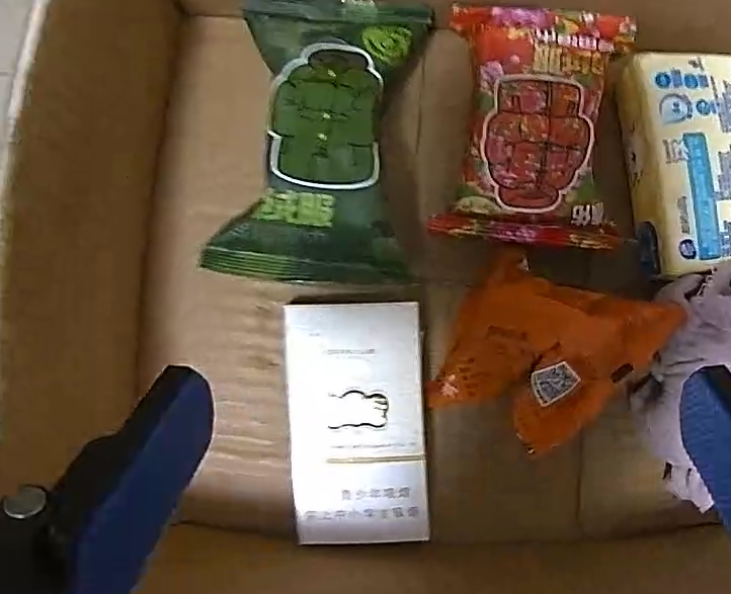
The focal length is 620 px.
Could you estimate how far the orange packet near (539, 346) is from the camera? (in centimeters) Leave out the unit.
20.9
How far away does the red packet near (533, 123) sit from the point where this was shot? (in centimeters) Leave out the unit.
24.5
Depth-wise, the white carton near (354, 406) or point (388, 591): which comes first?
point (388, 591)
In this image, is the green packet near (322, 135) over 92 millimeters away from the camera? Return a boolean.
true
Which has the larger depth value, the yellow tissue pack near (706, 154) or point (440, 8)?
point (440, 8)
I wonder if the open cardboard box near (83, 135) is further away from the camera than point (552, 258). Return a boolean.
false
